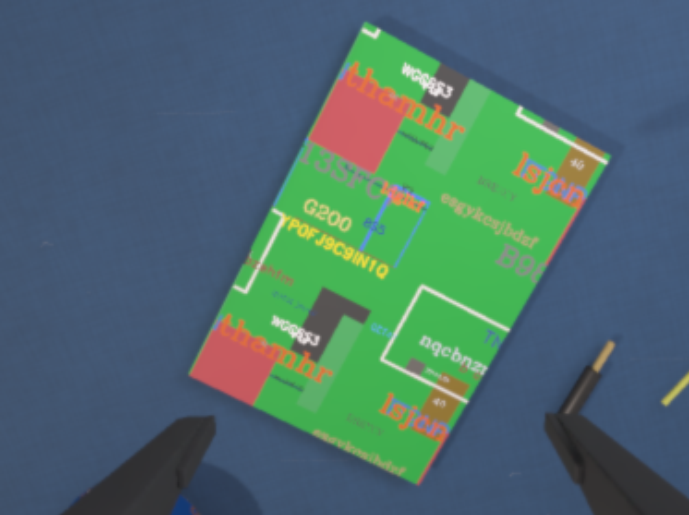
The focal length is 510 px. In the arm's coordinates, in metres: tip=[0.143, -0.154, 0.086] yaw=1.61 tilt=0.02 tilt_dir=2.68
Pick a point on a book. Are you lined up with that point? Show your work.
Book: pixel (396, 255)
Spot straight below the gripper: (376, 271)
Gap right in the image ≈ 0.010 m
Gap up in the image ≈ 0.008 m
Image right, in the arm's axes = (cos(yaw), sin(yaw)) = (cos(1.61), sin(1.61)) = (-0.039, 0.999)
Image up, in the arm's axes = (-sin(yaw), cos(yaw)) = (-0.999, -0.039)
Move = gap right × image right + gap up × image up = 0.010 × (-0.039, 0.999) + 0.008 × (-0.999, -0.039) = (-0.008, 0.010) m
Target = tip + move = (0.143, -0.154) + (-0.008, 0.010) = (0.135, -0.144) m
Distance to move = √((-0.008)² + 0.010²) = 0.013 m
Lined up (within 0.02 m)? 0.013 < 0.02, so yes
